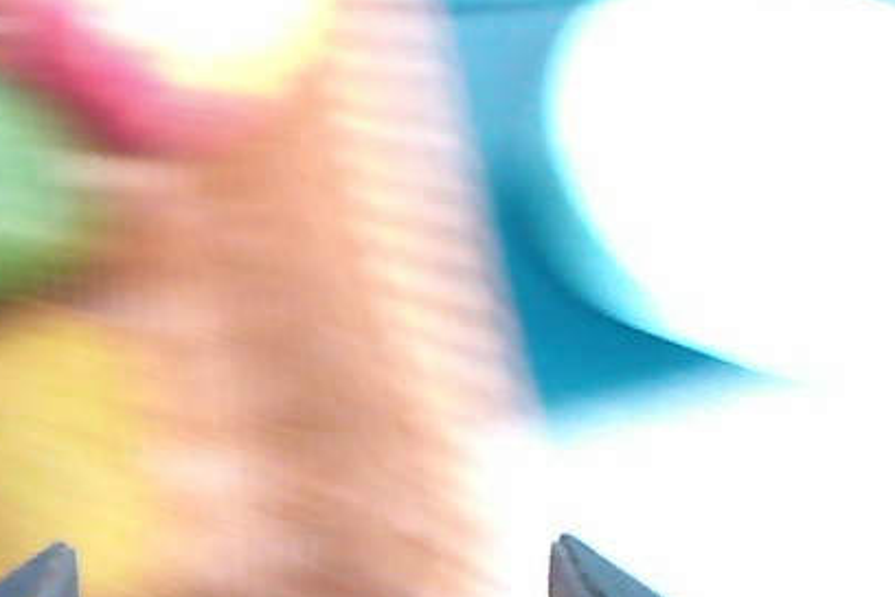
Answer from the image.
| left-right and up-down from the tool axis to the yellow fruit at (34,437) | left: 0.061 metres / down: 0.025 metres |
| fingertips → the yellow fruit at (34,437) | 0.109 metres |
